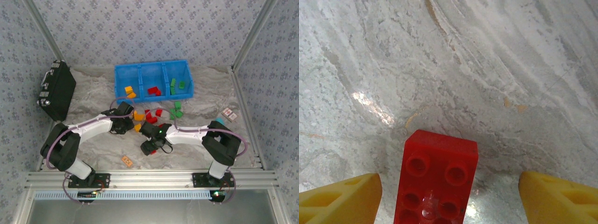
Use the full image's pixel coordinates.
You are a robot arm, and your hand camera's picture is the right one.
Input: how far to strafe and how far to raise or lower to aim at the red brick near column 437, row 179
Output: Left: 6 mm, up: 13 mm.
